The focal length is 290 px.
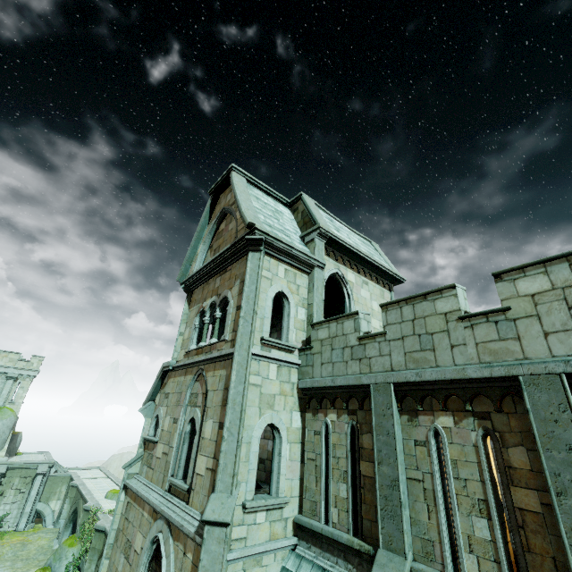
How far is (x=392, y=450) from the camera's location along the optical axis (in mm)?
6574

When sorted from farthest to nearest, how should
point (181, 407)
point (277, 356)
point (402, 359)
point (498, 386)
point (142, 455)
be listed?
point (142, 455)
point (181, 407)
point (277, 356)
point (402, 359)
point (498, 386)

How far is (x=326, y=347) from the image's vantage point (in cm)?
923

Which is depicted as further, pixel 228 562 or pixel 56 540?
pixel 56 540

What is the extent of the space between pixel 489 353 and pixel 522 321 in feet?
2.83

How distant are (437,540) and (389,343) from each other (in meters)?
3.99

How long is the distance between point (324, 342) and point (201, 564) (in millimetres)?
6128

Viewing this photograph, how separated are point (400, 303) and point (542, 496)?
172 inches

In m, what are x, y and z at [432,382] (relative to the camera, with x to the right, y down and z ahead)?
(3.30, 2.19, 6.46)

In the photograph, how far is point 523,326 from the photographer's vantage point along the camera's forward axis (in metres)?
5.51

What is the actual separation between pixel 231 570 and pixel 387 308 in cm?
747

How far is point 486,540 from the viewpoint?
16.7 feet

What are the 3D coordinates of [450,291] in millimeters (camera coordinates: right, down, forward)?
(3891, 138, 6785)

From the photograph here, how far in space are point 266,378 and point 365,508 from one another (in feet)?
13.4

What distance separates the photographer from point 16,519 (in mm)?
29406

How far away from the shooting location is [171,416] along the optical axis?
1122 cm

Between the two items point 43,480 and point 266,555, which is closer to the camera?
point 266,555

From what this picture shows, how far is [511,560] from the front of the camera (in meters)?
4.88

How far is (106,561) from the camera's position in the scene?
10.7 m

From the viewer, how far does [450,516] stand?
5.76 m

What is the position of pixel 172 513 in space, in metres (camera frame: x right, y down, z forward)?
(-3.29, 6.57, 8.27)

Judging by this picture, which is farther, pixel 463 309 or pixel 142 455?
pixel 142 455

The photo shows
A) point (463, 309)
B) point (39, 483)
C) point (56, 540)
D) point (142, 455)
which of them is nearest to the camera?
point (463, 309)
